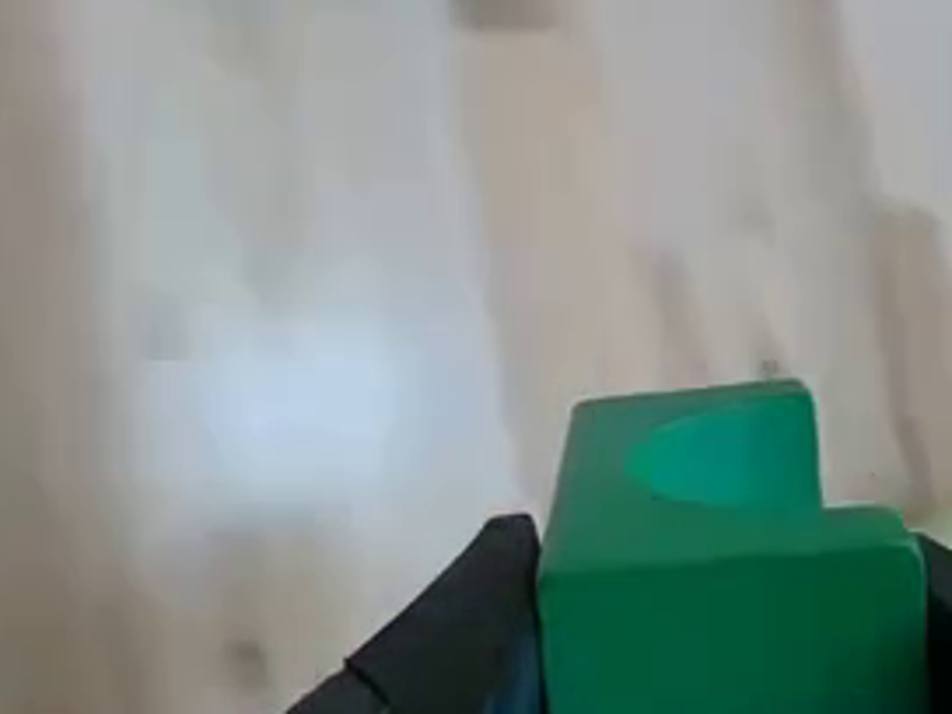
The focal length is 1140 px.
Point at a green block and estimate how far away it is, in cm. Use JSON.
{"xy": [719, 663], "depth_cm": 8.6}
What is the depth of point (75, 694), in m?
0.238
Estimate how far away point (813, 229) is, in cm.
34.5
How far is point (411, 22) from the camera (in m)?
0.296
